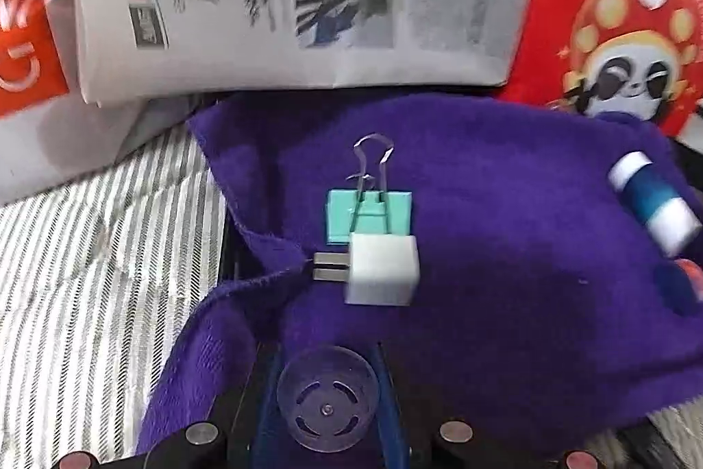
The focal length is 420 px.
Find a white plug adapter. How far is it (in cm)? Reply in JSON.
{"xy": [383, 271], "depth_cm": 17.2}
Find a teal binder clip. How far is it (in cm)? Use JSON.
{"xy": [369, 212], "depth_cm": 20.8}
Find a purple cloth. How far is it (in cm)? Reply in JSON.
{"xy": [505, 319], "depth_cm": 19.0}
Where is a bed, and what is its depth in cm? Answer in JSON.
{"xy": [46, 291], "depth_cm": 18.8}
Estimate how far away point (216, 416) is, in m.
0.083
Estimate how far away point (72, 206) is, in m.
0.226
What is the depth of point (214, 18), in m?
0.162
